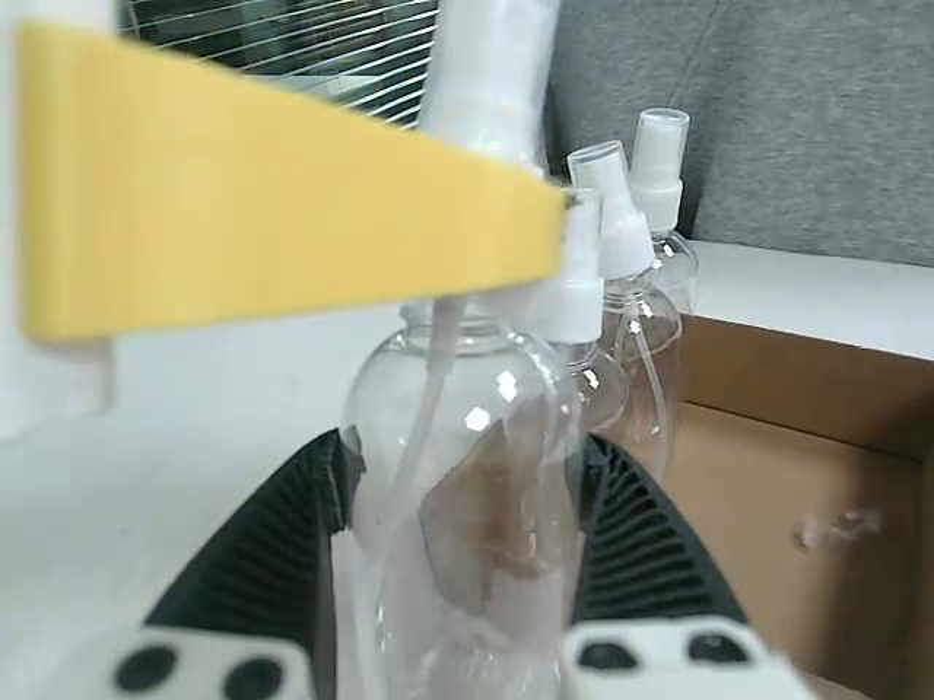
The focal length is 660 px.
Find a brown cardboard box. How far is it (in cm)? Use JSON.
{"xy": [806, 430], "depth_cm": 29.1}
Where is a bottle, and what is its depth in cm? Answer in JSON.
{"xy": [657, 183], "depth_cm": 23.8}
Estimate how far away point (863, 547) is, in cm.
24.8
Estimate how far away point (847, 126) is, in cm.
36.9
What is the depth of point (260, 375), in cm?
39.2
